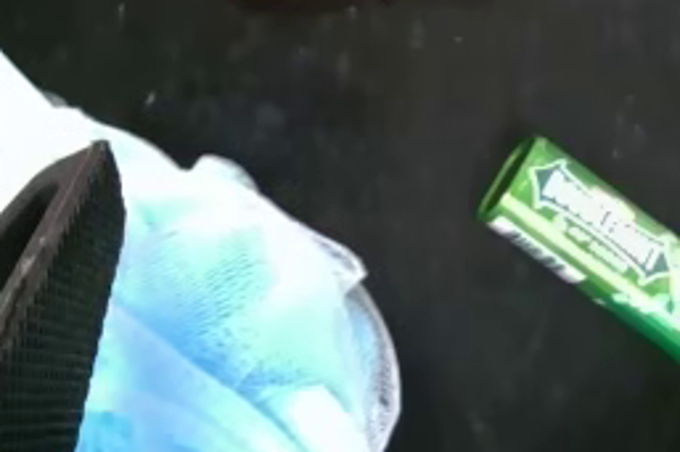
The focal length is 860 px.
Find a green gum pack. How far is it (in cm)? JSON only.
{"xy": [556, 212], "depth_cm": 24.9}
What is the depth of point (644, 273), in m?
0.252
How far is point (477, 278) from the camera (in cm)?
25.4
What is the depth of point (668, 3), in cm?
29.7
